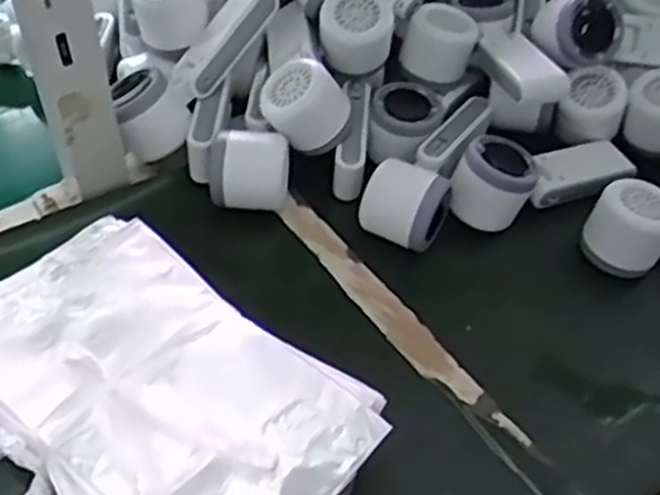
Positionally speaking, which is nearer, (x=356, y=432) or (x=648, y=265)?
(x=356, y=432)

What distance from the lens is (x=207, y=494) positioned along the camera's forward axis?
42.2 centimetres

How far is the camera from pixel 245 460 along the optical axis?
42.5 centimetres

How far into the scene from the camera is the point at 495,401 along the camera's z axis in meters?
0.525

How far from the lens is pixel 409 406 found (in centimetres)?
52.9

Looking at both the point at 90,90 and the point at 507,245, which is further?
the point at 507,245

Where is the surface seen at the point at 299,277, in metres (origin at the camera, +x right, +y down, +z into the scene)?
(-0.023, 0.023, 0.602)

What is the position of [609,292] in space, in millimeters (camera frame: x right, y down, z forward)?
(209, 34, 597)

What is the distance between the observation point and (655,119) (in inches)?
25.99

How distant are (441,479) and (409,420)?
1.74 inches

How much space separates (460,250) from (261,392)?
0.209 metres

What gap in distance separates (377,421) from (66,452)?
0.171 meters

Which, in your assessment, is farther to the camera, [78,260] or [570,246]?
[570,246]

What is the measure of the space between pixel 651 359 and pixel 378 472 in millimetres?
221

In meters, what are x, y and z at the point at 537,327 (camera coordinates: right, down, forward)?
(0.147, 0.057, 0.567)

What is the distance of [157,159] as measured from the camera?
64.9cm

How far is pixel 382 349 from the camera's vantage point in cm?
55.5

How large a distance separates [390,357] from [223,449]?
16.3 centimetres

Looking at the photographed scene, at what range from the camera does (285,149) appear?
0.610m

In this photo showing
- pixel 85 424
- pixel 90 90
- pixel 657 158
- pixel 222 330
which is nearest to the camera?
pixel 85 424

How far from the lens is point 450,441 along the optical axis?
51.1 centimetres

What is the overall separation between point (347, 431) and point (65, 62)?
29.8cm

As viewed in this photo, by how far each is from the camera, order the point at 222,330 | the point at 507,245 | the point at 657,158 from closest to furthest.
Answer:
the point at 222,330
the point at 507,245
the point at 657,158
